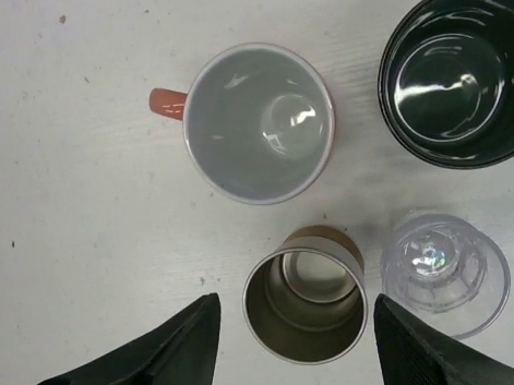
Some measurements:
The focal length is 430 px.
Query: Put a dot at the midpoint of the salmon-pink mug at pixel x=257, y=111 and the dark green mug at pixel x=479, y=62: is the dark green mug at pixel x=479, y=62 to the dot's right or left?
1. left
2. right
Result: 2. right
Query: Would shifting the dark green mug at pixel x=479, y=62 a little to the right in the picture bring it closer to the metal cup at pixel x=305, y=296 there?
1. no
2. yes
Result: 1. no
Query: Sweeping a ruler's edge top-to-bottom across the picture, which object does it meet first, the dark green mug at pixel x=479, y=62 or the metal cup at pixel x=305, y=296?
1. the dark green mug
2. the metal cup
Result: 1. the dark green mug
